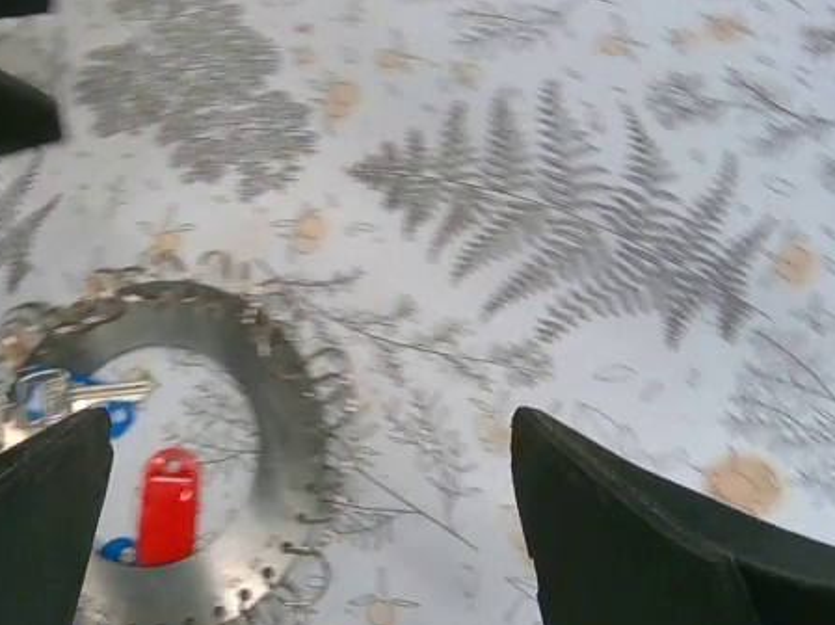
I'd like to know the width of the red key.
Around 23 mm across.
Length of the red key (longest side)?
Somewhere around 44 mm.
